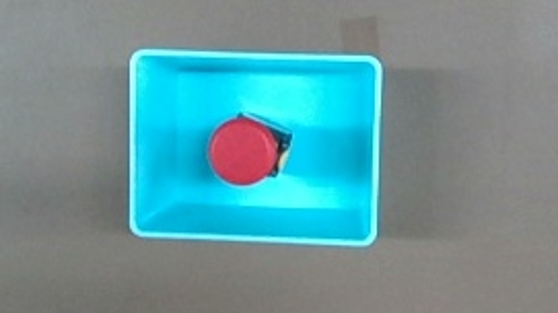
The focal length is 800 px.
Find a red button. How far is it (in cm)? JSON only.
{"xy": [243, 147], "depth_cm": 45.3}
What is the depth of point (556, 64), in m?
0.514
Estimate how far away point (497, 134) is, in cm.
52.1
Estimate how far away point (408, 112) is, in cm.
52.3
